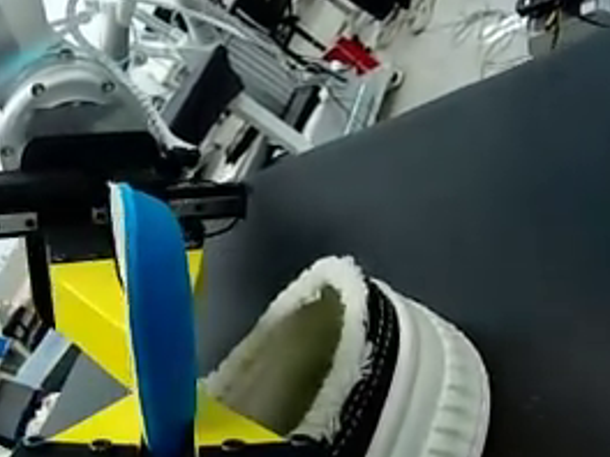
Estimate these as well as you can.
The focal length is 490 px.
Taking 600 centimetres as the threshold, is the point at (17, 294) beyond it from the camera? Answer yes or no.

no

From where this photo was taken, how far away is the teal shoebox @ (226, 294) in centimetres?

can't see any teal shoebox

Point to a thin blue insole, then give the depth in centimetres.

(162, 324), 8.5 centimetres

